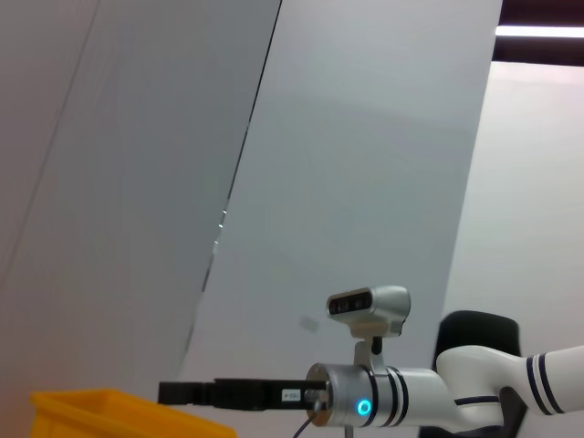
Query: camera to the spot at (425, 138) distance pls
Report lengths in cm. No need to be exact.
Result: 94
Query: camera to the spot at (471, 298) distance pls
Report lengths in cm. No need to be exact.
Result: 257
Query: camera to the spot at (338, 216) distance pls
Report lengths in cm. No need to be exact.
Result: 95
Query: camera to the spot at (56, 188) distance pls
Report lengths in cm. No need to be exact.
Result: 64
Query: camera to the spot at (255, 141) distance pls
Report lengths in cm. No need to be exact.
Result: 101
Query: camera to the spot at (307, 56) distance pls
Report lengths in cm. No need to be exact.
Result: 102
